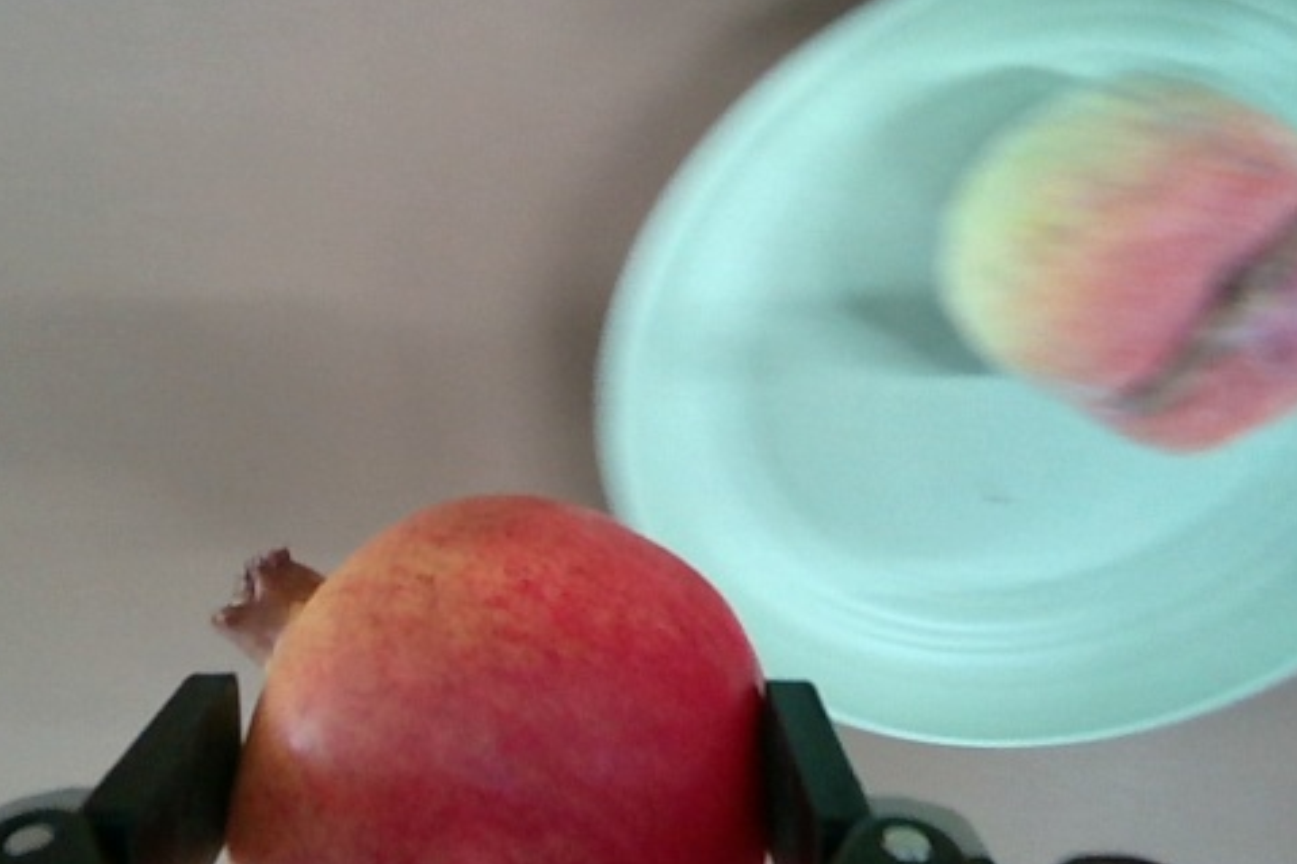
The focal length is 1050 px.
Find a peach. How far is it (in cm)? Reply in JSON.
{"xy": [1157, 255], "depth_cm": 19.1}
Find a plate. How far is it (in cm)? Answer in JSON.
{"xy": [984, 572], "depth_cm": 29.8}
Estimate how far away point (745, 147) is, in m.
0.24
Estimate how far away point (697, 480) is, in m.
0.28
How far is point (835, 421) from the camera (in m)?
0.28
